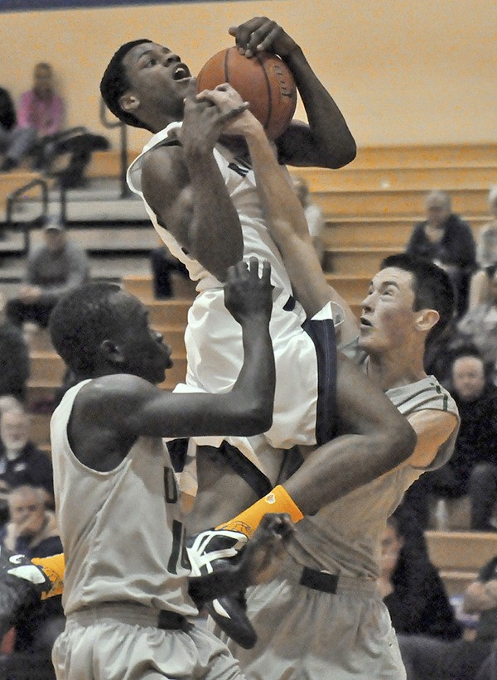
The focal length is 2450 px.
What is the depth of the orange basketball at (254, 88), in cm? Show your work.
Endpoints: (206, 62), (292, 118)
True span ≈ 26.4 cm
Apparent span = √((292 − 206)² + (118 − 62)²) = 103 px
Distance from the camera = focal length × true span / apparent span = 2450 × 26.4 / 103 = 628.0 cm
